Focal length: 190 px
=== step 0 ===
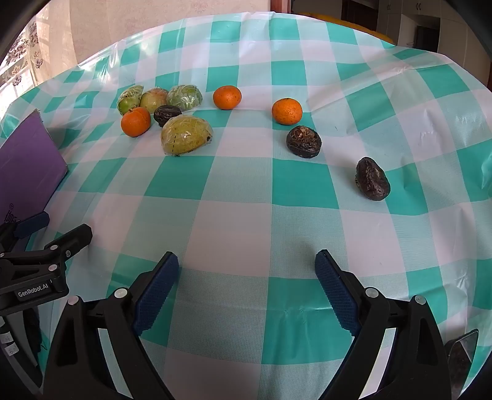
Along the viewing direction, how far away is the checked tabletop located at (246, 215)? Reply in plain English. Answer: Roughly 6 in.
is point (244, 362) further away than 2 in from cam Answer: Yes.
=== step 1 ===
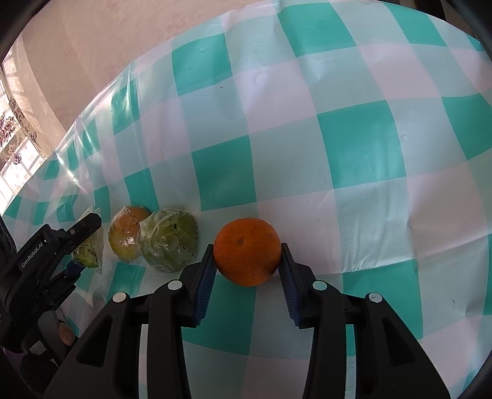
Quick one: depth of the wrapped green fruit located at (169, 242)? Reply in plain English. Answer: 5 in, roughly.
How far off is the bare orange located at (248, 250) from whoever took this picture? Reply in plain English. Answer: 4 in from the camera.
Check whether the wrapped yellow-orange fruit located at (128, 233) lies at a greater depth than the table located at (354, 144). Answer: Yes.
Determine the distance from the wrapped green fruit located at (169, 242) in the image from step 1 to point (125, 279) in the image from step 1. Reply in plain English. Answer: Somewhere around 4 in.
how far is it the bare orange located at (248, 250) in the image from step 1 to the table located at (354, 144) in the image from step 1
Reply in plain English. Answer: ~4 in
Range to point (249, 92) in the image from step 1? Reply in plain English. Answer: Roughly 5 in.
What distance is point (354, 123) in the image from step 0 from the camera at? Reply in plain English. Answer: 8 in, roughly.
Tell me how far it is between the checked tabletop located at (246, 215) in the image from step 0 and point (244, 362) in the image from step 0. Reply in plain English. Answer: Roughly 4 in in a straight line.
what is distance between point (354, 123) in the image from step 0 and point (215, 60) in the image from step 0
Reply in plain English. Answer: They're about 10 in apart.
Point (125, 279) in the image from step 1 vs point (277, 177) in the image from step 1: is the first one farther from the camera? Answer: Yes.
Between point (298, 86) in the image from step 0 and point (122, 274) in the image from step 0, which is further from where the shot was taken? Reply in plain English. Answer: Point (298, 86) in the image from step 0 is more distant.
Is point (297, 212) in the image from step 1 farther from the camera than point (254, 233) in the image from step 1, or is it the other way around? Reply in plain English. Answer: Point (297, 212) in the image from step 1 sits farther back.
